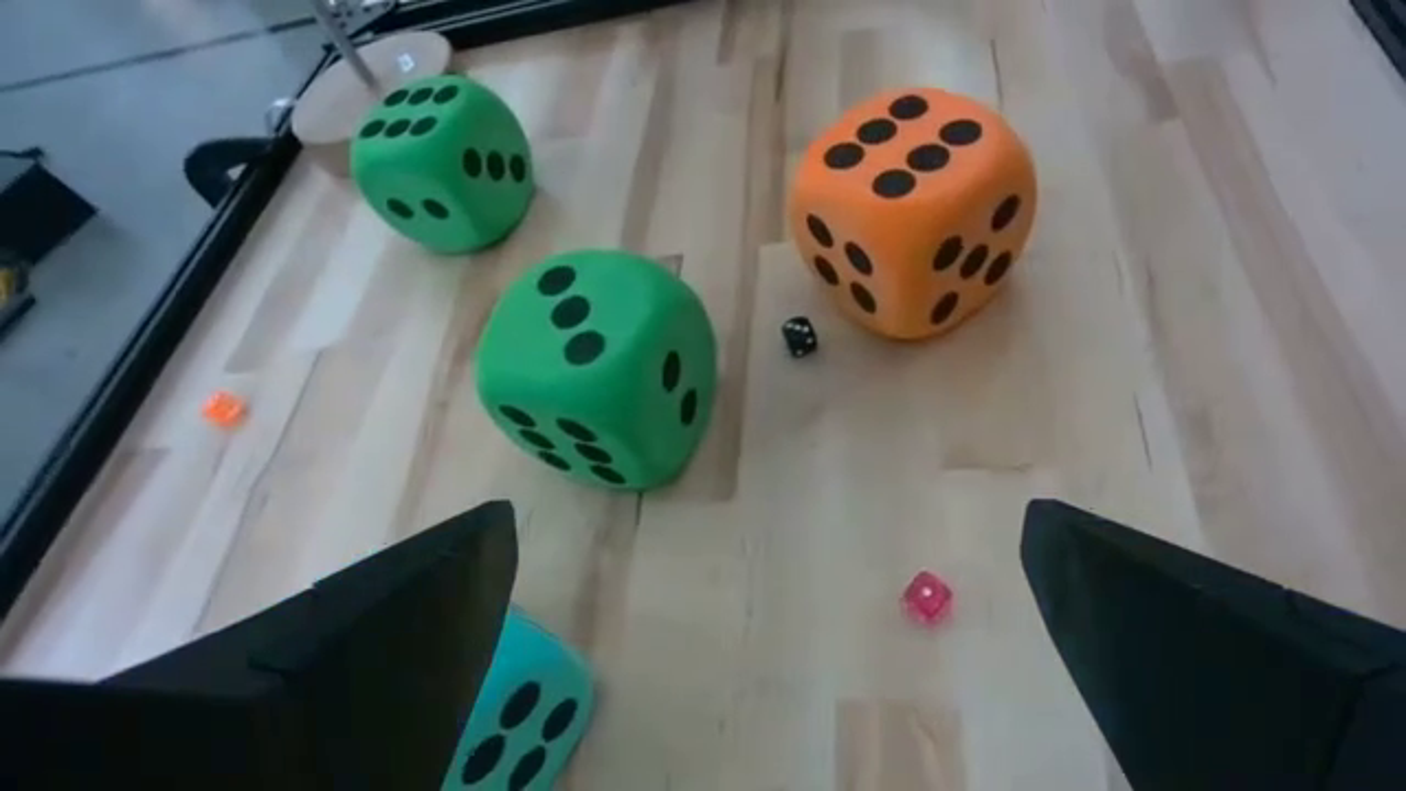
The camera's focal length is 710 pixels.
Question: Which direction, as seen by the camera, would carry the orange die seen at (910,212) away from the teal die seen at (534,704) rather than toward it: left or right?
Answer: right

Question: If the teal die seen at (534,704) were stacked directly on top of the orange die seen at (910,212), which way would the teal die seen at (534,704) have to shift sideways in the image: left or right?
Answer: right

Question: After applying np.flipud to the image, which would appear higher, the green die seen at (598,348) or the teal die seen at (534,704)?
Answer: the teal die

